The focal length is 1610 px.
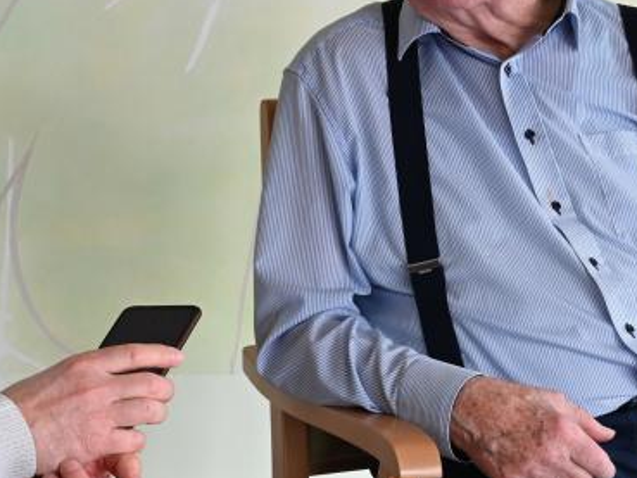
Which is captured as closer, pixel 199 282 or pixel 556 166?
pixel 556 166

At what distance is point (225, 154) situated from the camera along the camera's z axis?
3113 millimetres

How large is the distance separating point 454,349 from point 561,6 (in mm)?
524

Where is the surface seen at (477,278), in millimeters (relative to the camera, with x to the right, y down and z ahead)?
(202, 50, 2089)

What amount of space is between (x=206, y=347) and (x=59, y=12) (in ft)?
2.34

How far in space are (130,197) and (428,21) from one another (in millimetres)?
1060

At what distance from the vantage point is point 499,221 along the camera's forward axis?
6.92ft

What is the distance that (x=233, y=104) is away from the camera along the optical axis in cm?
310

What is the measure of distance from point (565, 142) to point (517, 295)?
228 mm

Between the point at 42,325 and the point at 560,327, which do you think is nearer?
the point at 560,327

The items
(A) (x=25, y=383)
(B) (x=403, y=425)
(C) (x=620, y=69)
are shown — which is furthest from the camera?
(C) (x=620, y=69)

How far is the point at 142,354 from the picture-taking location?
1.58 meters

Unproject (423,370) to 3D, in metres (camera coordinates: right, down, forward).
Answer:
(0.13, 0.16, 1.97)

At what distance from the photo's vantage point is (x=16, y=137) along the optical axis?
3.04 metres

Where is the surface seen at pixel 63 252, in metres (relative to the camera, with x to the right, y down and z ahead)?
(-0.49, 0.03, 3.09)

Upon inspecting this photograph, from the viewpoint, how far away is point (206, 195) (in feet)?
10.2

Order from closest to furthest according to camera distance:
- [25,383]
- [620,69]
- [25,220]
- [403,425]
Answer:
[25,383]
[403,425]
[620,69]
[25,220]

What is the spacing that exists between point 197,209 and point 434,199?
42.1 inches

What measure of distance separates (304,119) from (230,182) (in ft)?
3.23

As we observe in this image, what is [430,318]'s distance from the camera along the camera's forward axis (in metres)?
2.08

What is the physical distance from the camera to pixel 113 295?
3117 mm

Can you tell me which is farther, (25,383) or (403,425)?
(403,425)

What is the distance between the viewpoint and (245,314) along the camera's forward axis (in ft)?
10.4
